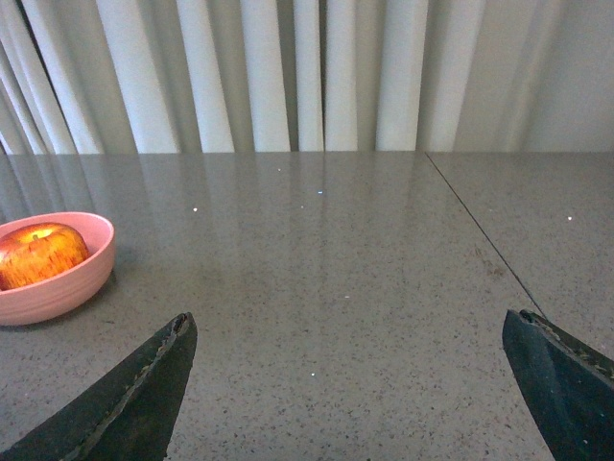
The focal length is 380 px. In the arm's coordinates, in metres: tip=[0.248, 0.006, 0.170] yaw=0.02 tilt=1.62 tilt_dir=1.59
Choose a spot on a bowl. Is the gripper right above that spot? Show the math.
Bowl: at (58, 289)
Going straight down, the gripper lands: below the picture
Error right in the picture ≈ -0.201 m
Error up in the picture ≈ 0.156 m
Picture right, in the arm's axes = (cos(yaw), sin(yaw)) = (cos(0.02), sin(0.02)) = (1.000, 0.020)
Picture up, in the arm's axes = (-sin(yaw), cos(yaw)) = (-0.020, 1.000)
Move = error right × picture right + error up × picture up = -0.201 × (1.000, 0.020) + 0.156 × (-0.020, 1.000) = (-0.204, 0.152) m
New position = tip + move = (0.248, 0.006) + (-0.204, 0.152) = (0.044, 0.158) m
Distance to move = √((-0.204)² + 0.152²) = 0.254 m
Lined up (within 0.02 m)? 0.254 ≥ 0.02, so no
